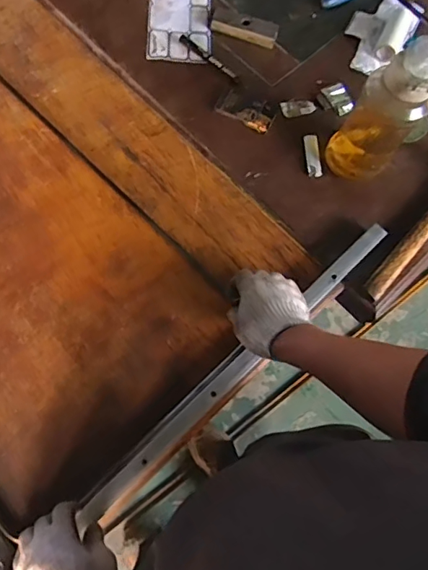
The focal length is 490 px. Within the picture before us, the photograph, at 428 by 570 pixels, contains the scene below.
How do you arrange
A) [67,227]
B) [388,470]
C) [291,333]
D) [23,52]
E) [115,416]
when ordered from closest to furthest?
[388,470]
[291,333]
[115,416]
[67,227]
[23,52]

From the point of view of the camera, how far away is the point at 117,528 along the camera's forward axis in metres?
1.302

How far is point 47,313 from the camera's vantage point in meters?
0.713

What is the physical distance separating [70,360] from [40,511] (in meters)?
0.201

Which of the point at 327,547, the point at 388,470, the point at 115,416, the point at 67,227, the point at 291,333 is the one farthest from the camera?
the point at 67,227

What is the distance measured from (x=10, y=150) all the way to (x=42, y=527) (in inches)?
22.90

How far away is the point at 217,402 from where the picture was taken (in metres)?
0.691

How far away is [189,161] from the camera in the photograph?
82.5 centimetres

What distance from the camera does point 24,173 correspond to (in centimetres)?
78.2

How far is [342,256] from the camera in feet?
2.622

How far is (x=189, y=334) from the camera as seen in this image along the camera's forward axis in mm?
734

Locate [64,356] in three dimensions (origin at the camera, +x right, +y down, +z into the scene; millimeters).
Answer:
(-221, 106, 697)

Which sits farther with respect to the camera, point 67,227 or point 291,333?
point 67,227

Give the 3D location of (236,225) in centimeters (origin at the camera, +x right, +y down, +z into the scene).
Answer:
(3.3, -9.6, 79.7)

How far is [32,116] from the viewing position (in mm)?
819

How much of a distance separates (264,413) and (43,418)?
87.9 cm

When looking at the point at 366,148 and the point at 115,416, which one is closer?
the point at 115,416

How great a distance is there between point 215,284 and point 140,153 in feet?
0.868

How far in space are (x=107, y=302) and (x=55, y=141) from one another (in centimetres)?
30.2

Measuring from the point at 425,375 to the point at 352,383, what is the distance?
0.081 metres

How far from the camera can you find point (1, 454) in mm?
642

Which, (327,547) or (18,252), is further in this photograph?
(18,252)

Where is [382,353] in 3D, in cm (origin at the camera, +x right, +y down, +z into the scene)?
(17.7, 7.4, 54.2)
